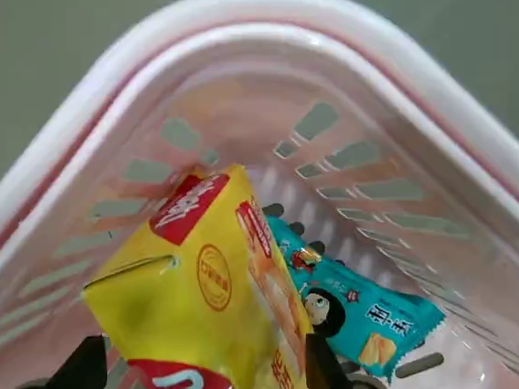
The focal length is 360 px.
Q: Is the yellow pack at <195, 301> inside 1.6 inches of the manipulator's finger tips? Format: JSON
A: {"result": false}
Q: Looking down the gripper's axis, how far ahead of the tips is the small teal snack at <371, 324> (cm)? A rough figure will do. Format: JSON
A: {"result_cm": 4}
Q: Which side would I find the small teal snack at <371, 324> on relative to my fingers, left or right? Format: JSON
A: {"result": "right"}
